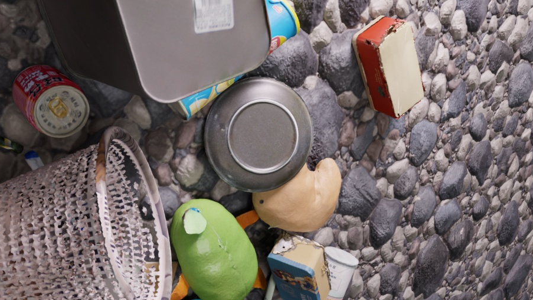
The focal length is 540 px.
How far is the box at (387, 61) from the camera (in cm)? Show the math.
Edges: (377, 18), (404, 113)
Actual size: about 17.4 cm
Apparent size = sqrt((404 - 377)^2 + (113 - 18)^2) = 99 px
Depth = focal length * actual size / apparent size = 540 * 17.4 / 99 = 94.9 cm
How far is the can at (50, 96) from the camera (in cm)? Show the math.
Edges: (21, 71), (81, 129)
Actual size: about 9.6 cm
Apparent size = sqrt((81 - 21)^2 + (129 - 71)^2) = 83 px
Depth = focal length * actual size / apparent size = 540 * 9.6 / 83 = 62.5 cm
